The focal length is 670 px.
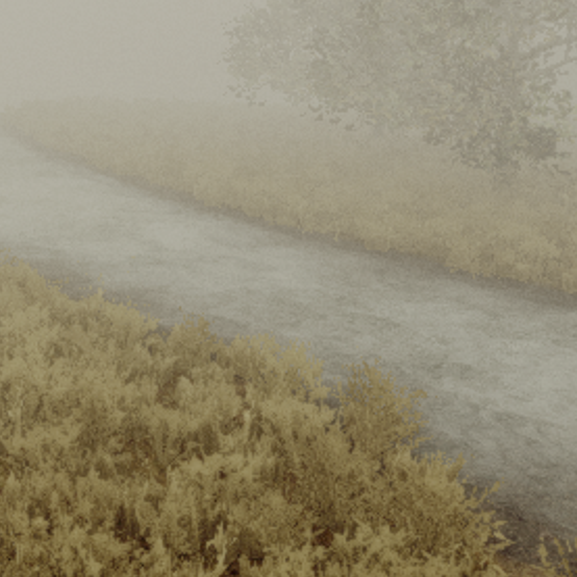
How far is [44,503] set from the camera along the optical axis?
4.28 meters

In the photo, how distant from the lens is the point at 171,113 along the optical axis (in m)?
28.1

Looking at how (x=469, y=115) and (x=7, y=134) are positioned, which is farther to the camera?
(x=7, y=134)

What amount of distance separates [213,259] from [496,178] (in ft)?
32.7

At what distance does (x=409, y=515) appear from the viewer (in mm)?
4860

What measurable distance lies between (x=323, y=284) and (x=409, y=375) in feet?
9.48

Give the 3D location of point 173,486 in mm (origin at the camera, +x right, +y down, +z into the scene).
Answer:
(-807, 1304, 4707)

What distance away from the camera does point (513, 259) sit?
11915 millimetres

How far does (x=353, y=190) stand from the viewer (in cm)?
1578

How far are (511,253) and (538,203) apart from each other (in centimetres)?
456

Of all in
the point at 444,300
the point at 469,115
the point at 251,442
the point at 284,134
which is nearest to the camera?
the point at 251,442

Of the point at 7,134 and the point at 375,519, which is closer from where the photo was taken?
the point at 375,519

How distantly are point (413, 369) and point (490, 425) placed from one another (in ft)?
3.83

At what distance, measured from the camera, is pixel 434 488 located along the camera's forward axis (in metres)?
4.75

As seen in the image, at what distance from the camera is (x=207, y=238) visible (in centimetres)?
1222

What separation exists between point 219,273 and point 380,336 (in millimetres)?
2687

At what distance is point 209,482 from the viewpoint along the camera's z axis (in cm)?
480

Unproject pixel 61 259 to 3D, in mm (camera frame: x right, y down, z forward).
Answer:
(-3529, -444, 9968)

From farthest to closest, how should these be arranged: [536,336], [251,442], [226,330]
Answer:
1. [536,336]
2. [226,330]
3. [251,442]

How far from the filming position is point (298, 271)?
36.4 feet

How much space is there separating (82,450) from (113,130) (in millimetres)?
17123

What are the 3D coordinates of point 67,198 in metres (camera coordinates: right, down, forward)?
(-4.85, -1.96, 13.96)

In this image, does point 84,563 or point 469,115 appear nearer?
point 84,563
